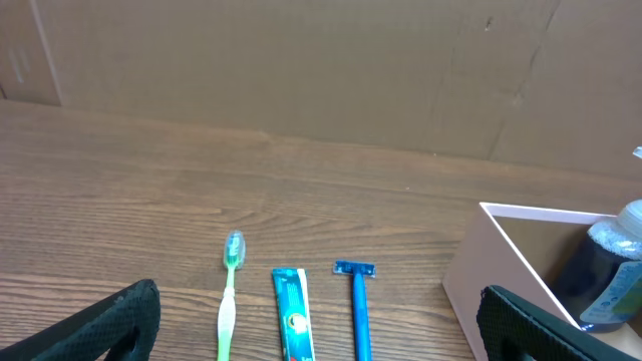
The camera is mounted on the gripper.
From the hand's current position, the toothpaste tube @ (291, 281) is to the left.
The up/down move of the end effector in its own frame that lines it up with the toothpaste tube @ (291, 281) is 143 millimeters down.
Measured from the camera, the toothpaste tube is 301 millimeters away.
